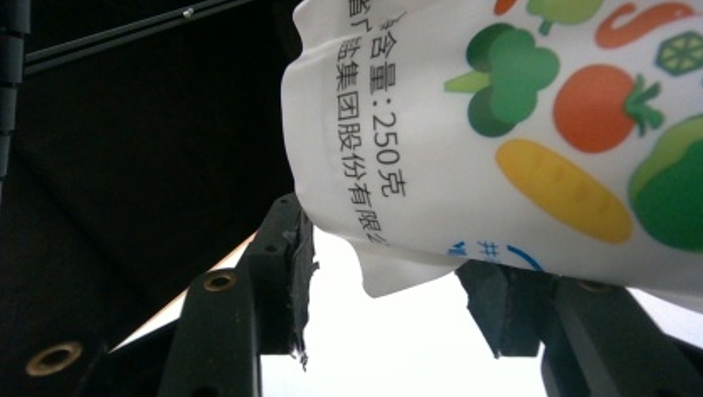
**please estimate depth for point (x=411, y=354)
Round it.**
0.21m

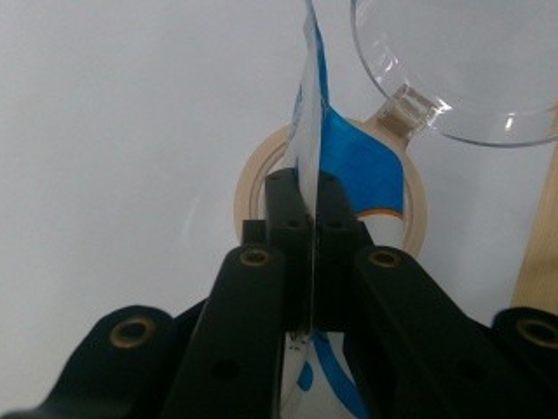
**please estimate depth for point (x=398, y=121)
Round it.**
0.16m

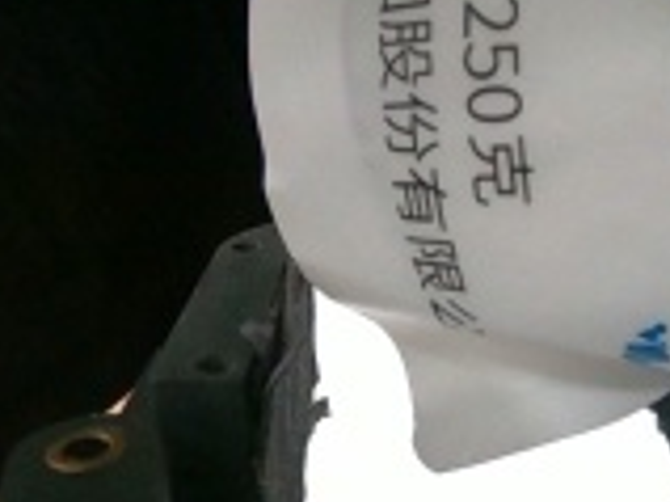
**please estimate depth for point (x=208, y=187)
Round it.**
1.21m

